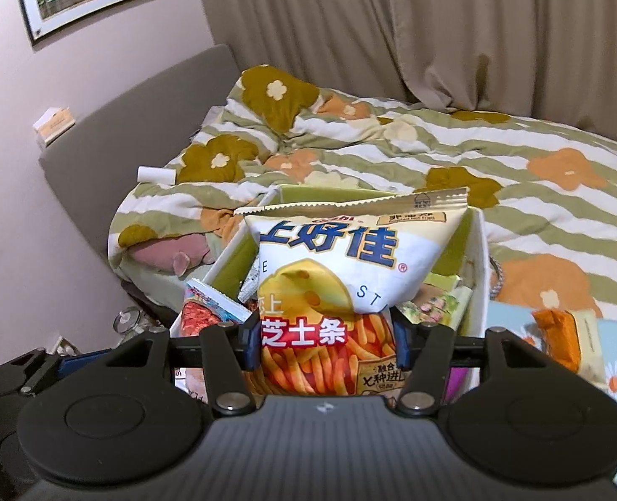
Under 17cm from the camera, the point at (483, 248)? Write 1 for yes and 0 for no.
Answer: 0
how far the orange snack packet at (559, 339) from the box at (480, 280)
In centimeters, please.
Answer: 13.1
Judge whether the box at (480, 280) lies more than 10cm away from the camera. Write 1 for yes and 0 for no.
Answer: 1
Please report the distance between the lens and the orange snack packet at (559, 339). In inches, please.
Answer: 9.6
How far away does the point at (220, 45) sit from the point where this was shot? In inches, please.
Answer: 51.0
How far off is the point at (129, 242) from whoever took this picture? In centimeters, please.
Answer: 79.9
